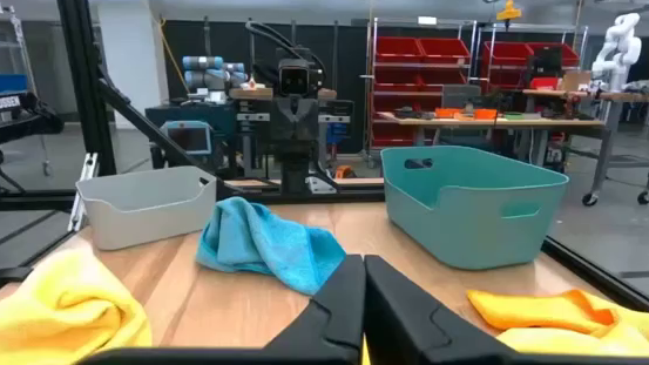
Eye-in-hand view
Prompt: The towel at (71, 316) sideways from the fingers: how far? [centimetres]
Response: left by 23 centimetres

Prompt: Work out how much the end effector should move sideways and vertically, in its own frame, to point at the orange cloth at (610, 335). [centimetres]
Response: right by 19 centimetres / down by 12 centimetres

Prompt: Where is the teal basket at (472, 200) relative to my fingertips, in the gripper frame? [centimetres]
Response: right by 16 centimetres / down by 10 centimetres / forward by 33 centimetres

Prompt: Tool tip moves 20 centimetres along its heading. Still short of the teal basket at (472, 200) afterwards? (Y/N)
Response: Y

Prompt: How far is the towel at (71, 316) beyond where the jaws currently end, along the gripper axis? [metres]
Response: 0.17 metres

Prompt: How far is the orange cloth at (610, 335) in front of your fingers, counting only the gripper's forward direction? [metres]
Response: 0.12 metres

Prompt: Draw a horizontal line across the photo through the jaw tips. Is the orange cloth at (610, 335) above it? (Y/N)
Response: N

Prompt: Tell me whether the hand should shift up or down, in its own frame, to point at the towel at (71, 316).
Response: down

